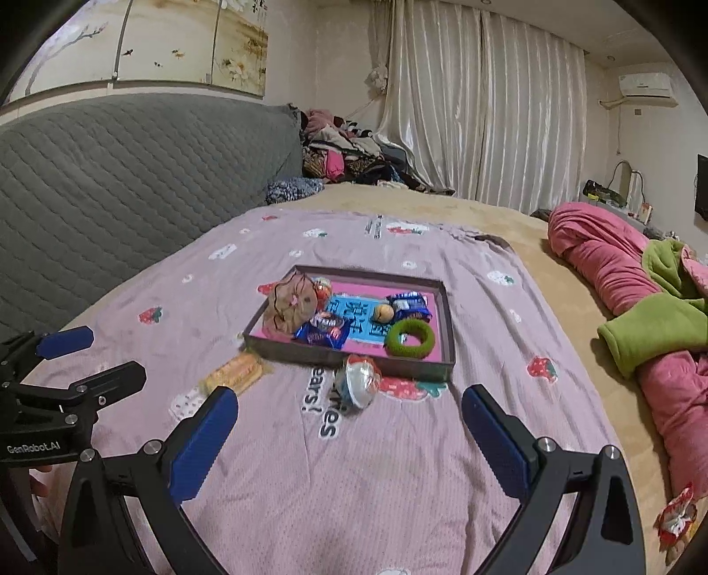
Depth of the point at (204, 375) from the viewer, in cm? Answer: Approximately 32.7 cm.
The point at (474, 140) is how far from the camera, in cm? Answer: I'd say 206.2 cm.
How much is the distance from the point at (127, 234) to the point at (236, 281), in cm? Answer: ~41.1 cm
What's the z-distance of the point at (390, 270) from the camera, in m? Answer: It's about 0.596 m away.
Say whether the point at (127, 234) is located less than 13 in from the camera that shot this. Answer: No.
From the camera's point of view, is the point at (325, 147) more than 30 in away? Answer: Yes.
